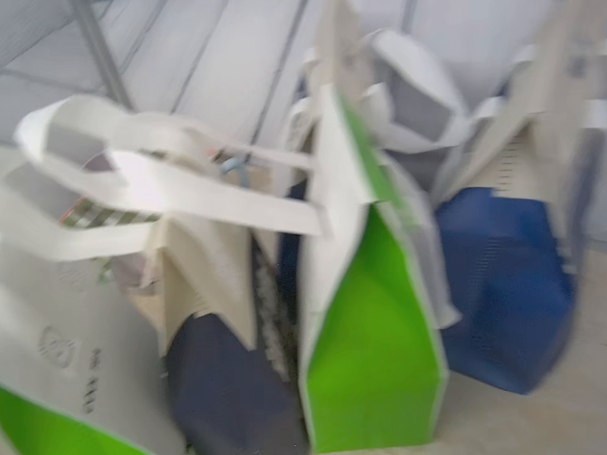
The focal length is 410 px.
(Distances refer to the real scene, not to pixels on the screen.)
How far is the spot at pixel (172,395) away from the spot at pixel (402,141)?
The distance from the spot at pixel (172,395) to the spot at pixel (402,141) is 277 millimeters.
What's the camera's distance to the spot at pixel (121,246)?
The spot at pixel (121,246) is at a depth of 214 millimeters.
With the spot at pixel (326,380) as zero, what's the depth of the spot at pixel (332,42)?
The extra depth of the spot at pixel (332,42) over the spot at pixel (326,380) is 64 millimeters.
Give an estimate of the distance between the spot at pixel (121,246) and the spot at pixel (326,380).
The actual distance between the spot at pixel (121,246) and the spot at pixel (326,380) is close to 161 millimeters.
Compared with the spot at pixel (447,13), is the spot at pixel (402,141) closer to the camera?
yep
